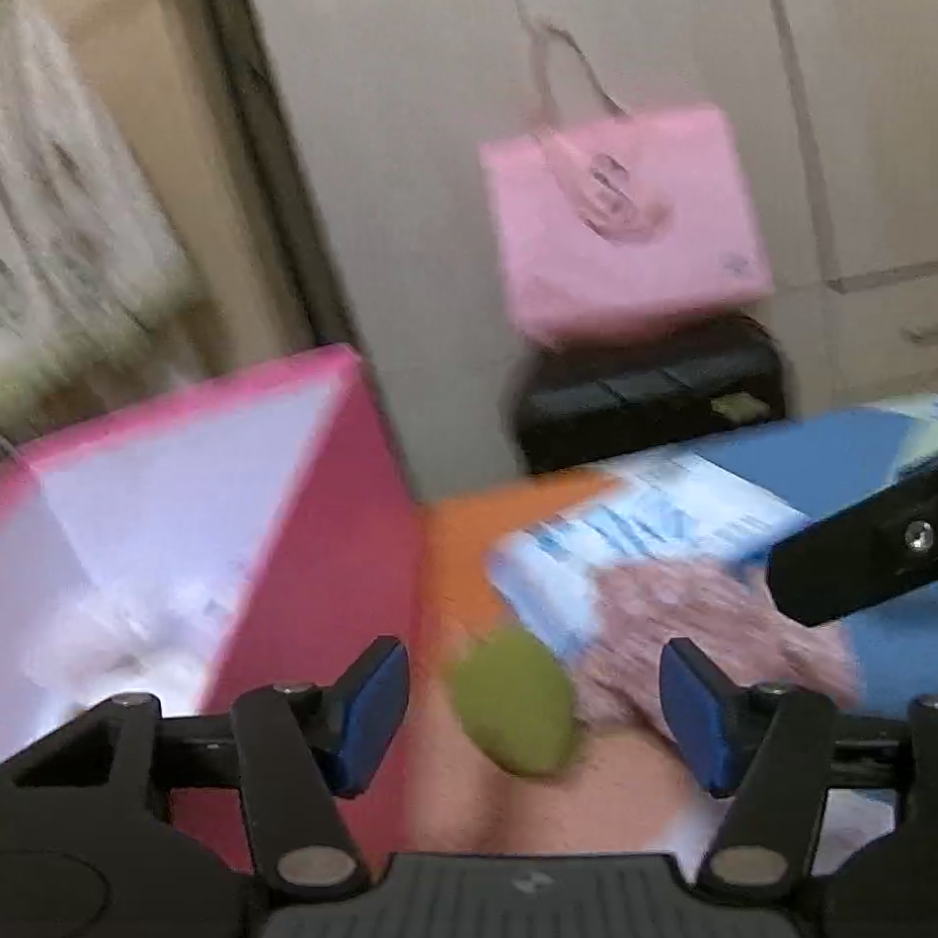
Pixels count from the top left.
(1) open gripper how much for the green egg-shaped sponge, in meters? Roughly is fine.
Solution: 0.05 m
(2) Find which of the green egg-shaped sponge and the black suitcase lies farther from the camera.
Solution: The black suitcase
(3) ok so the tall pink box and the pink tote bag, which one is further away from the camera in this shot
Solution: The pink tote bag
